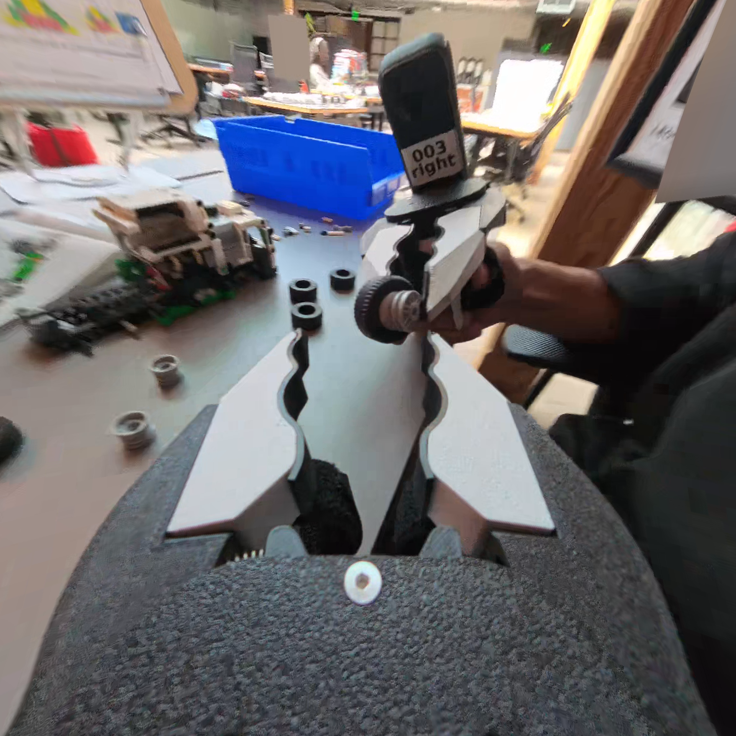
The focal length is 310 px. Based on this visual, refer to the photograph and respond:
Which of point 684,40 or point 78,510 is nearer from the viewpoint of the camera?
point 78,510

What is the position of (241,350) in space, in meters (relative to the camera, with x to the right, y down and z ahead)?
(-0.107, -0.015, 0.261)

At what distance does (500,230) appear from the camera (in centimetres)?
290.5

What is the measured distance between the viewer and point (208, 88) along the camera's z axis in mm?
3967

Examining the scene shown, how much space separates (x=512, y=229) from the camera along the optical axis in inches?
116.76

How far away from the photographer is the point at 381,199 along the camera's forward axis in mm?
539

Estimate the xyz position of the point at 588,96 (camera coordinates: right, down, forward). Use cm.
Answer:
(335.0, -411.7, 468.0)

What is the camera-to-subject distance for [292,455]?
7.6cm

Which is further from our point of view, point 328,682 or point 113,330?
point 113,330

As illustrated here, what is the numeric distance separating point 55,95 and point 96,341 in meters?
0.385

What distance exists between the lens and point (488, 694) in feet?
0.129

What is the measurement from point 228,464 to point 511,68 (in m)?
4.495

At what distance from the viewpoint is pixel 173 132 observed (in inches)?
170.91

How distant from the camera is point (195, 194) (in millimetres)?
542

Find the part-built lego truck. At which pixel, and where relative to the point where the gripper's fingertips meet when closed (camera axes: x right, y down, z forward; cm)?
[179,247], offset (-15.7, -8.6, 10.3)

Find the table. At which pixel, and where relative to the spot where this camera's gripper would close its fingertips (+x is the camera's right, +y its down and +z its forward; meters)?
(239,338), offset (-0.113, -0.011, 0.119)

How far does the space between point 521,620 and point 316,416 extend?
18.2 cm

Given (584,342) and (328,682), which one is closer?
(328,682)

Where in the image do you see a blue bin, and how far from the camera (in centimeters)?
(311, 163), 48.8 centimeters

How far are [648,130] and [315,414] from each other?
676 millimetres
